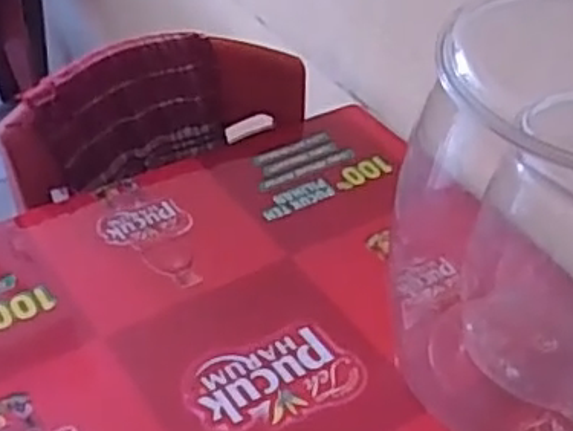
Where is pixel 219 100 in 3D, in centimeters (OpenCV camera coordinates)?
(-8.6, -14.9, 111.7)

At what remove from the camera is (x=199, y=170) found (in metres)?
1.051

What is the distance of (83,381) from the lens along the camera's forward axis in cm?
80.3

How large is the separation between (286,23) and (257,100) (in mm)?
201

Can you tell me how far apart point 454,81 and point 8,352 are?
49.0 cm

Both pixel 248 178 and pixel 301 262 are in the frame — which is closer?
pixel 301 262

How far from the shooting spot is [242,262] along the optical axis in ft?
3.061

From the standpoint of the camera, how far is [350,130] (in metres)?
1.145

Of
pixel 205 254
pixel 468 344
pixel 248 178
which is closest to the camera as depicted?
pixel 468 344

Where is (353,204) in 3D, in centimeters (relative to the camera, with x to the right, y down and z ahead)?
(8.0, -1.4, 102.0)

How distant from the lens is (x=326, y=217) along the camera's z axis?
3.286 feet

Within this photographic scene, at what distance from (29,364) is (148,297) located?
13.1 cm

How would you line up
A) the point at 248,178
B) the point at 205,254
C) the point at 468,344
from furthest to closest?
1. the point at 248,178
2. the point at 205,254
3. the point at 468,344

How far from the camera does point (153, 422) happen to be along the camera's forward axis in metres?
0.771

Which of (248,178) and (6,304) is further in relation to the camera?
(248,178)

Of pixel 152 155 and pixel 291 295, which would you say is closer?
pixel 291 295

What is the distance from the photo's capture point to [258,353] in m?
0.840

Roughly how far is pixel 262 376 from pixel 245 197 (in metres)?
0.261

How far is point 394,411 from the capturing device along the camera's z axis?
78.8 cm

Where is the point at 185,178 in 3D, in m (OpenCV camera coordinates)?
(-0.120, -0.045, 1.038)

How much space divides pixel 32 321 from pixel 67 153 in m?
0.242

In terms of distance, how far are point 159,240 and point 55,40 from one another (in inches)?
51.94

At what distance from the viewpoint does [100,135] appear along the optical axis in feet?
3.430
